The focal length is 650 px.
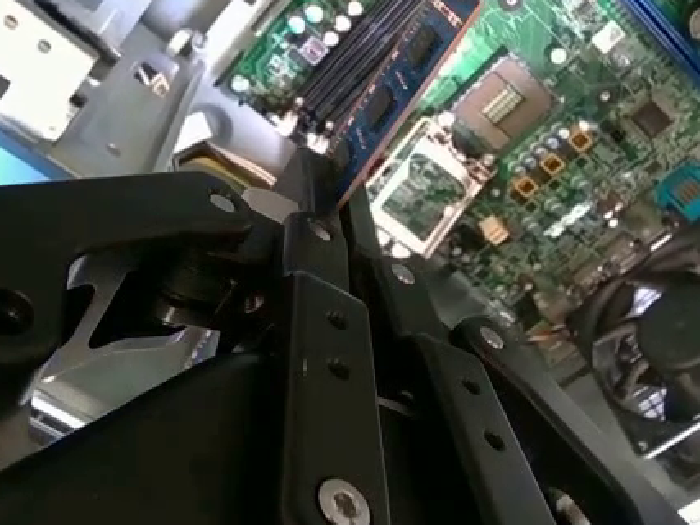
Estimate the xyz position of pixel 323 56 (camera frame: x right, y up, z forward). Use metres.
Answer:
(-0.013, 0.102, 0.315)

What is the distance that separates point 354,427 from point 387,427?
0.02 meters

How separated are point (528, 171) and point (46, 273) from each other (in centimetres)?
32.1

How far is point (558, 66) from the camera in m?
0.33

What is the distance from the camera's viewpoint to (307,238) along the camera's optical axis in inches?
4.47

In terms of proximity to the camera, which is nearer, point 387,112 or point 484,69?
point 387,112

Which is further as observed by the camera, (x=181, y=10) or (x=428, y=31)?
(x=181, y=10)

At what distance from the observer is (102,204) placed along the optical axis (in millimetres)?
90

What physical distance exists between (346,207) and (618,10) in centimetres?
25.1

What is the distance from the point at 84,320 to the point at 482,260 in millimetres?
329

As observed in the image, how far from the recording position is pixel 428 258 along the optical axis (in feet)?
1.32

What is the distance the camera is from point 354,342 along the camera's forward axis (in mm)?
88

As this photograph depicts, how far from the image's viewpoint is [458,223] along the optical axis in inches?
14.99

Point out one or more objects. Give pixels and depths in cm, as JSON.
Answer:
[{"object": "ram", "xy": [404, 82], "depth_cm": 13.5}, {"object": "fan", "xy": [690, 328], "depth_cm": 30.6}]

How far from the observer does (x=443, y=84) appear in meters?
0.33

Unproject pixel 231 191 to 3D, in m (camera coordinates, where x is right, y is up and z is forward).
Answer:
(-0.021, 0.013, 0.115)

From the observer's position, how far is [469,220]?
380 millimetres

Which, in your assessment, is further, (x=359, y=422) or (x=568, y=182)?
(x=568, y=182)
